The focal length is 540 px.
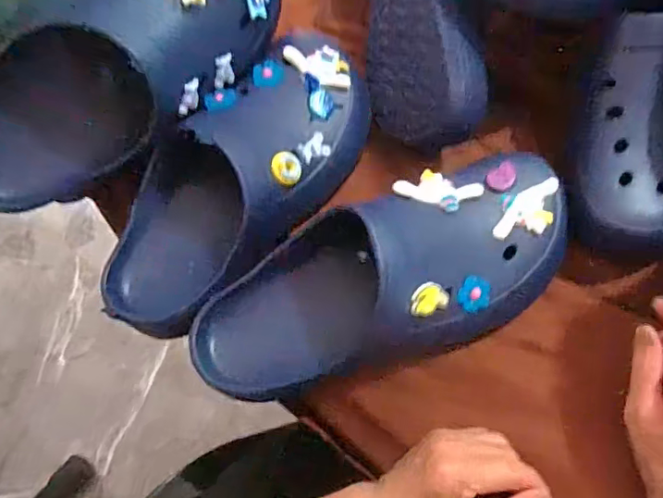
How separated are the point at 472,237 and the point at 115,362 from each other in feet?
2.870

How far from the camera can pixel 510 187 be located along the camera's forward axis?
39.7cm

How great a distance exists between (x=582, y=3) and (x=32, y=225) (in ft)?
3.597

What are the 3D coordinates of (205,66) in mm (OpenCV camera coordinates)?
(-95, -139, 436)

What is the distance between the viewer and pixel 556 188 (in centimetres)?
39.5

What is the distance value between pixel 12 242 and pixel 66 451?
0.435 metres

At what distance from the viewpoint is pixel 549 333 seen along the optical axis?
40.9 cm

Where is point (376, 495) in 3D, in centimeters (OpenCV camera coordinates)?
(3.2, 17.0, 36.2)

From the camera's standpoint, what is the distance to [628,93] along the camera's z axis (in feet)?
1.296

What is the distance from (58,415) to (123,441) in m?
0.136

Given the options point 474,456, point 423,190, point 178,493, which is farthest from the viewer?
point 178,493

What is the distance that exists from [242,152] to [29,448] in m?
0.893

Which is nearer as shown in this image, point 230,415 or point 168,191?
point 168,191

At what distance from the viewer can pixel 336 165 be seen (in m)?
0.466

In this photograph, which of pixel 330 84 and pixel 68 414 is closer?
pixel 330 84

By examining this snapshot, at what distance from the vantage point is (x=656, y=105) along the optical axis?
39.2cm

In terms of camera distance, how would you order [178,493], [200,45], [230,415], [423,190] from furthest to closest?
[230,415] → [178,493] → [200,45] → [423,190]

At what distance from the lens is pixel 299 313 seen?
1.438 ft

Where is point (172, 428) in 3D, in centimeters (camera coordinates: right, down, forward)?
(-29.4, 33.6, 102.3)

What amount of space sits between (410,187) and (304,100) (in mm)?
125

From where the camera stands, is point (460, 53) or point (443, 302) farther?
point (460, 53)

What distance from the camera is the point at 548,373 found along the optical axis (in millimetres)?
390

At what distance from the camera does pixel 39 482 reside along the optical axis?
995mm
